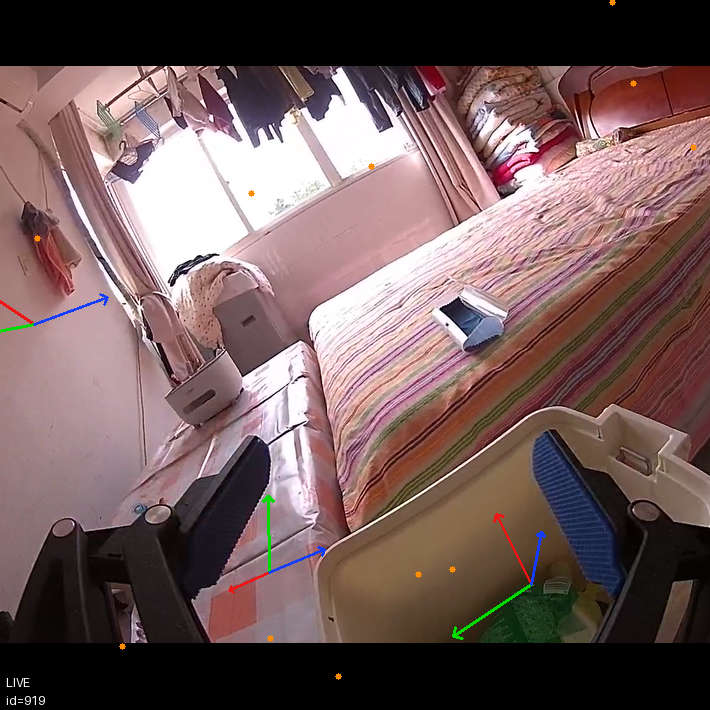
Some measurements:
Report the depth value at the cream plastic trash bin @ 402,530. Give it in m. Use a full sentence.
The depth of the cream plastic trash bin @ 402,530 is 0.24 meters.

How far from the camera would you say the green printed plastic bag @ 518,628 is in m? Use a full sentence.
The picture puts the green printed plastic bag @ 518,628 at a depth of 0.22 meters.

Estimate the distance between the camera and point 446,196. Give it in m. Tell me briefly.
The camera's distance to point 446,196 comes out to 2.70 meters.

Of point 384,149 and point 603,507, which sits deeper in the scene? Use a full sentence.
Between point 384,149 and point 603,507, the one lying at greater depth is point 384,149.

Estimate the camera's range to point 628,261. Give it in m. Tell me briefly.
In camera coordinates, point 628,261 has a depth of 0.37 meters.

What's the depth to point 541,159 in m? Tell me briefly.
Point 541,159 has a depth from the camera of 1.98 meters.

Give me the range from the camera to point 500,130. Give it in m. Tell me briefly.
From the lens, point 500,130 is about 2.11 meters away.

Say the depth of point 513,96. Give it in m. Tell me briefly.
The depth of point 513,96 is 1.95 meters.

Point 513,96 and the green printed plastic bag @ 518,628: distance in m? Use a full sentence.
The actual distance between point 513,96 and the green printed plastic bag @ 518,628 is close to 2.78 meters.

